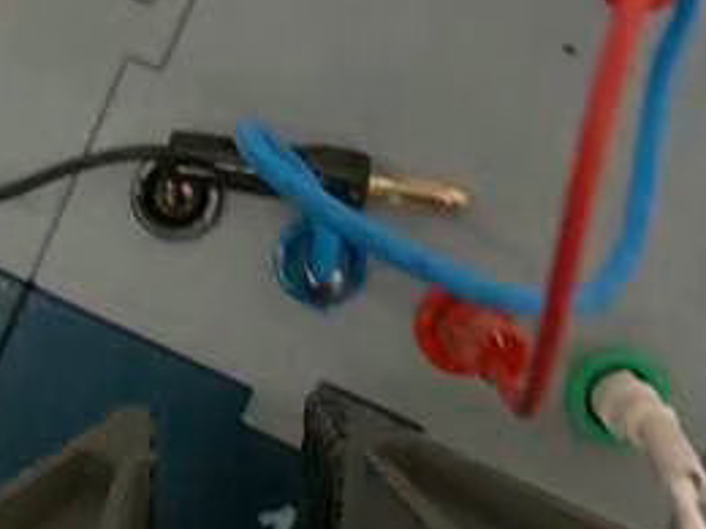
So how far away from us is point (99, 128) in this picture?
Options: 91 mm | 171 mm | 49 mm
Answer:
171 mm
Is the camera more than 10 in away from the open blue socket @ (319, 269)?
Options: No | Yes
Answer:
No
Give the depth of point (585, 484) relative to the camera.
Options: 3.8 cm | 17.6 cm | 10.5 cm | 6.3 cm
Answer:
17.6 cm
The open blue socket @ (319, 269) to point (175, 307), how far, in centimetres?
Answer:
2.2 cm
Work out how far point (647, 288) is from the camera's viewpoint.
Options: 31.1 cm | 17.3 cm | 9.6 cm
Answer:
17.3 cm
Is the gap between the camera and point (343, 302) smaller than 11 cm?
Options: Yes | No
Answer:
No
